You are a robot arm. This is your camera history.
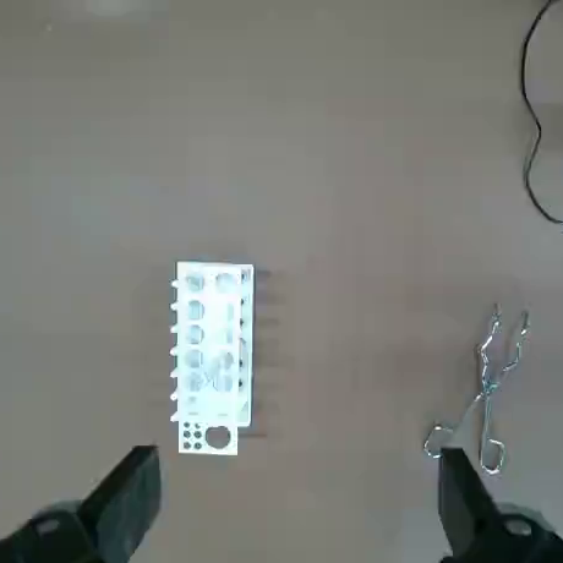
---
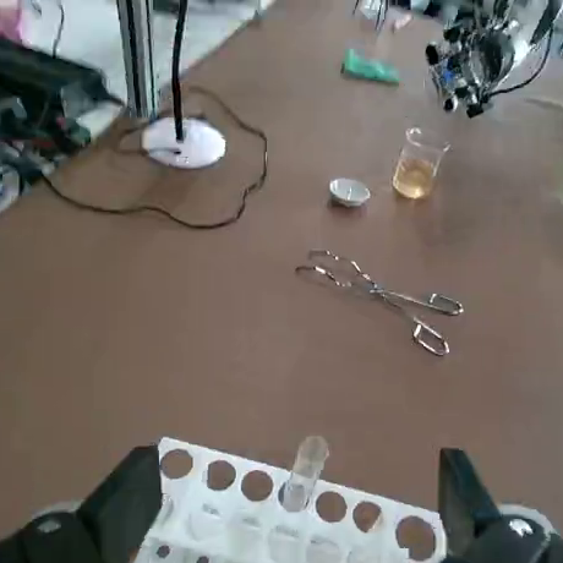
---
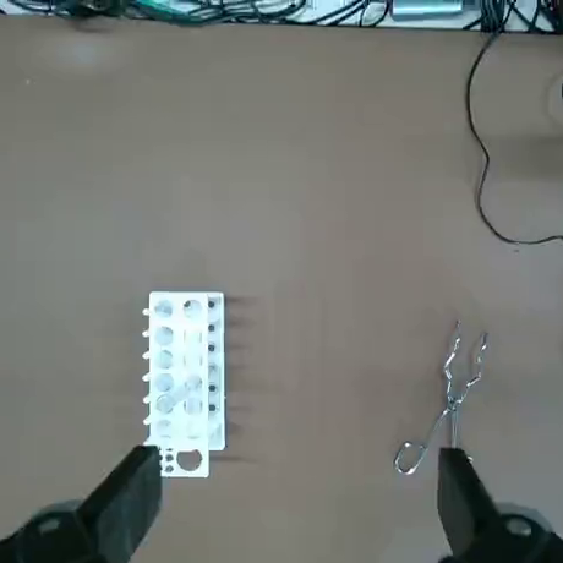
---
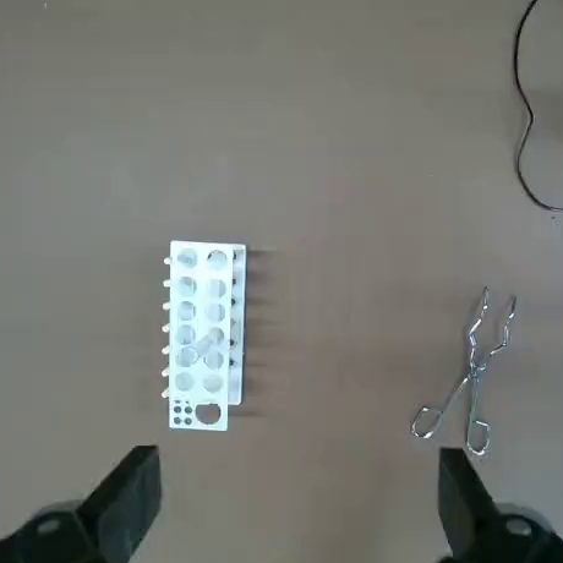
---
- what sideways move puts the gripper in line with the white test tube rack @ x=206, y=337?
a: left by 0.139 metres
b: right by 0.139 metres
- a
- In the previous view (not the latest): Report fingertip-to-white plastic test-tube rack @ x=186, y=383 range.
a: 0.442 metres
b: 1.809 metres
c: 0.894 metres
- a
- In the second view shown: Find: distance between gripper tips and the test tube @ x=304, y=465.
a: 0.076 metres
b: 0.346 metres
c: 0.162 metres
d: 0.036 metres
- c
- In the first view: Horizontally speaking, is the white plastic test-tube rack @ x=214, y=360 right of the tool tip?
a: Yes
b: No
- b
